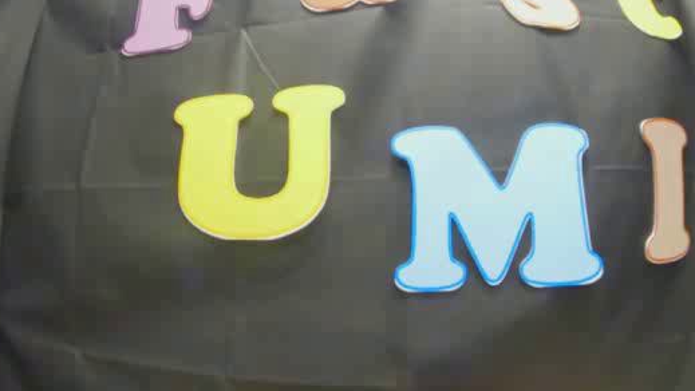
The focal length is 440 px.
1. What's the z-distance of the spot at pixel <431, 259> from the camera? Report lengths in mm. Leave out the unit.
779
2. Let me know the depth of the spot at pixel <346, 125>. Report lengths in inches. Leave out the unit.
35.0
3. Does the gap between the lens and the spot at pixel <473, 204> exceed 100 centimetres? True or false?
False
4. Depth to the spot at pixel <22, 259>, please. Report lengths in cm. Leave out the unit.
86.6
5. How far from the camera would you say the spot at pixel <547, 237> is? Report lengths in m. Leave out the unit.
0.764
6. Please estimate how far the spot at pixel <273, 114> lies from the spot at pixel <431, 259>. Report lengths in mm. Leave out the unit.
482
